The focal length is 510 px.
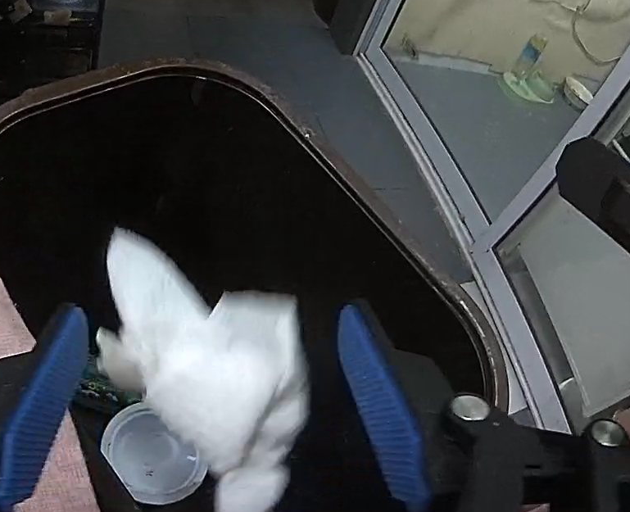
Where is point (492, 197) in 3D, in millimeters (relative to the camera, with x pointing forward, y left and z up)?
(1365, -508, 148)

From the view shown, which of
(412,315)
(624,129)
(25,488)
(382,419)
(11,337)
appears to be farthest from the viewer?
(624,129)

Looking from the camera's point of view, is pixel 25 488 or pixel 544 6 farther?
pixel 544 6

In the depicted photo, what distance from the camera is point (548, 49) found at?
1872 mm

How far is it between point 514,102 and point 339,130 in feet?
2.814

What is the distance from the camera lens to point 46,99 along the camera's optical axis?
23.9 cm

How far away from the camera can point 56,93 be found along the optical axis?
0.801 feet

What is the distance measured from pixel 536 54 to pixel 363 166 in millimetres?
1142

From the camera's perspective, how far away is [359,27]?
155.3 cm

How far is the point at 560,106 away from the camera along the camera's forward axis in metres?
1.991

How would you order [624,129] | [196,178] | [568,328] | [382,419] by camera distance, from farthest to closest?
1. [568,328]
2. [624,129]
3. [196,178]
4. [382,419]

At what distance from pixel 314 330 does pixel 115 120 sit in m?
0.203

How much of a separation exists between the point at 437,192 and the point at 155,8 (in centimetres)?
110.2

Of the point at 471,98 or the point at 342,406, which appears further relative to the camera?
the point at 471,98

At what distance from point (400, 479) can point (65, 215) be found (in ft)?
0.998

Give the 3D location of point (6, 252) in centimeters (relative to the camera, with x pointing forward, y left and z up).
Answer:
(26.6, 18.5, -0.3)

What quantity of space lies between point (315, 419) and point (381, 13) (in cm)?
142.9

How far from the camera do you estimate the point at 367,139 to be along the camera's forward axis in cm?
141.4

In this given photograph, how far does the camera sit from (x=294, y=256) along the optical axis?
349 mm

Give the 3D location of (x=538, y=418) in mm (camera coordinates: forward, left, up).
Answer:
(1059, -533, -387)

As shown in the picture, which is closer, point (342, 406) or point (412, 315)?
point (412, 315)

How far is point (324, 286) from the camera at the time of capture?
34.2cm

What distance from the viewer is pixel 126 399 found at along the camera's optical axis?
418mm
